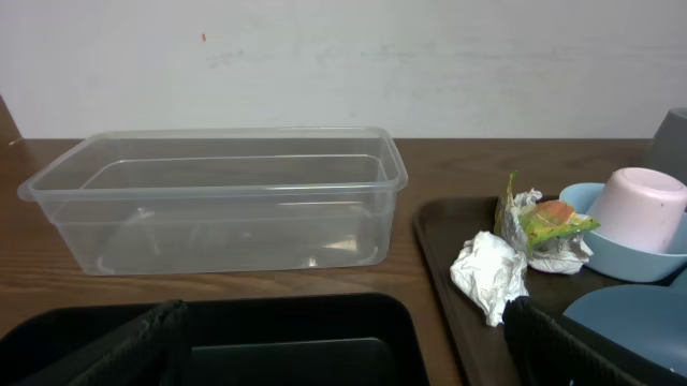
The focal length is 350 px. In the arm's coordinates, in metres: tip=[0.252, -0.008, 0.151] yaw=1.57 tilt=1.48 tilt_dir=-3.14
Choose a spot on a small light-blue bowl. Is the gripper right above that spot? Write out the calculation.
Small light-blue bowl: at (624, 263)
Spot straight below the gripper: below the image
Error right in the image: about 0.247 m
Error up in the image: about 0.163 m
Image right, in the arm's axes = (cos(yaw), sin(yaw)) = (cos(1.57), sin(1.57)) = (0.001, 1.000)
Image up, in the arm's axes = (-sin(yaw), cos(yaw)) = (-1.000, 0.001)
Move = error right * image right + error up * image up = 0.247 * (0.001, 1.000) + 0.163 * (-1.000, 0.001) = (-0.163, 0.247) m
Target = tip + move = (0.252, -0.008) + (-0.163, 0.247) = (0.089, 0.239) m
Length of the move = sqrt((-0.163)^2 + 0.247^2) = 0.296 m
Lined up (within 0.02 m)? 0.296 >= 0.02, so no
